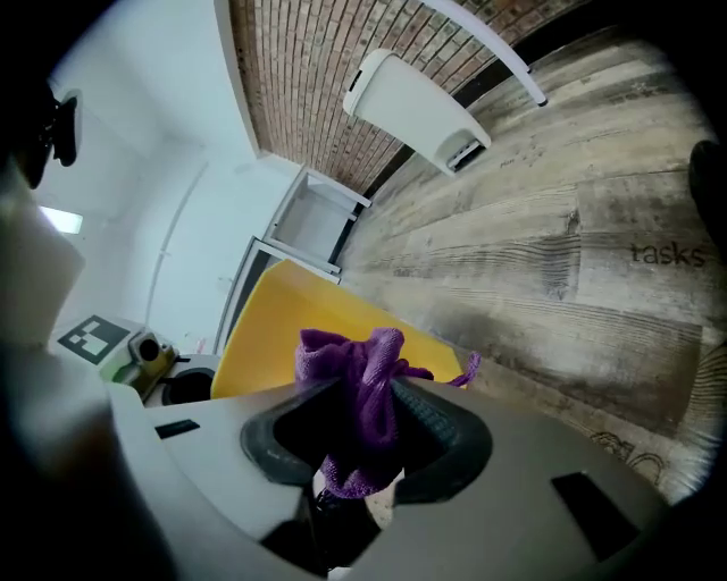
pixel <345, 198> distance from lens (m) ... 1.84
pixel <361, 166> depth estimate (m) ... 1.35
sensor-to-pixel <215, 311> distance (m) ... 1.53
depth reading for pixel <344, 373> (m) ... 0.10
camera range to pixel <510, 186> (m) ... 0.26
